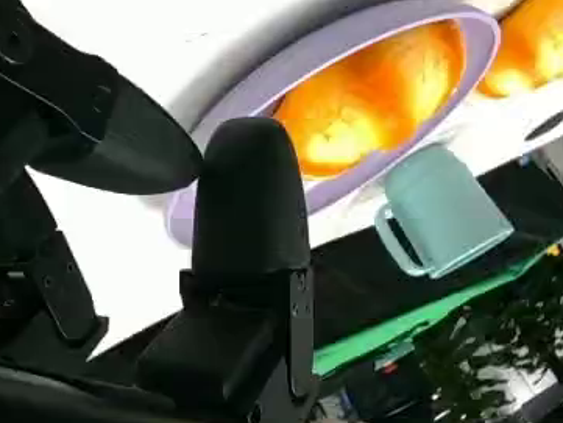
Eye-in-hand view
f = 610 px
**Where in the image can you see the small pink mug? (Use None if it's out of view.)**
None

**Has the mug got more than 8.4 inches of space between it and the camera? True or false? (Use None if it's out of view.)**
True

